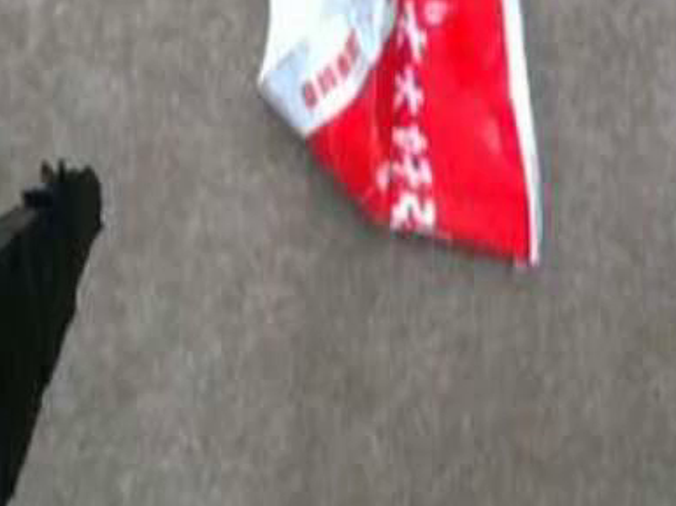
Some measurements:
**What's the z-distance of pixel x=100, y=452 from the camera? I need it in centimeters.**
27.3 cm

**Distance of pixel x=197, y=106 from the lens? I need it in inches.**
12.5 in

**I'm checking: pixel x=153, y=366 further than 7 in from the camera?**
yep

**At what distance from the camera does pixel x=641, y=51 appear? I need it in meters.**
0.333 m

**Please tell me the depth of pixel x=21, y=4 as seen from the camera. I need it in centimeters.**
33.1 cm

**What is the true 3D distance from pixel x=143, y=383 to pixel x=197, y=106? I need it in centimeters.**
8.1 cm

